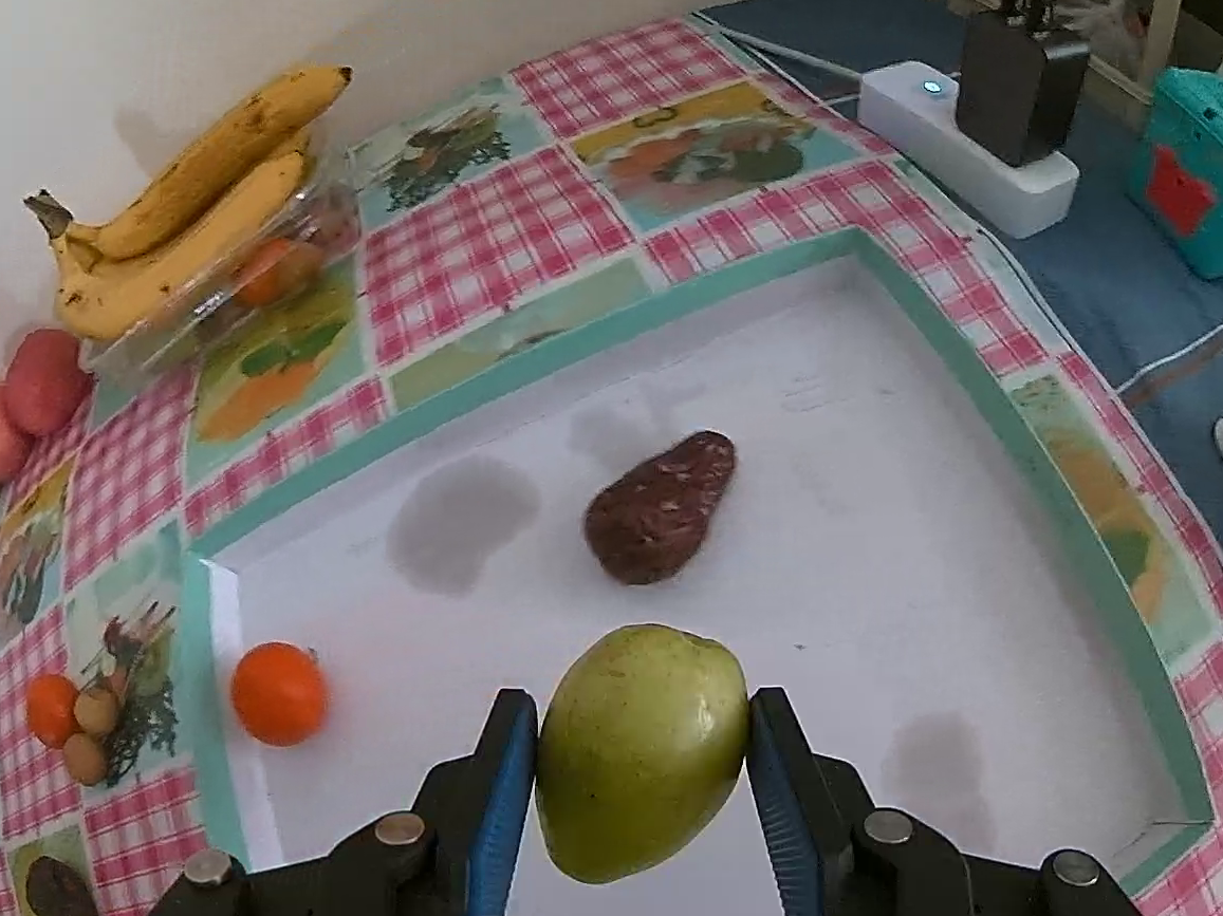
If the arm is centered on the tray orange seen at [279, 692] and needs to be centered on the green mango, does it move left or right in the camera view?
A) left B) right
B
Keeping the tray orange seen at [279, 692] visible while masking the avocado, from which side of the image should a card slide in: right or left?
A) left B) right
B
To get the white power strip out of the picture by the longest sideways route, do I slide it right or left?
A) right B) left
B
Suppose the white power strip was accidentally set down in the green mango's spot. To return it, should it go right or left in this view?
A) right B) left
A
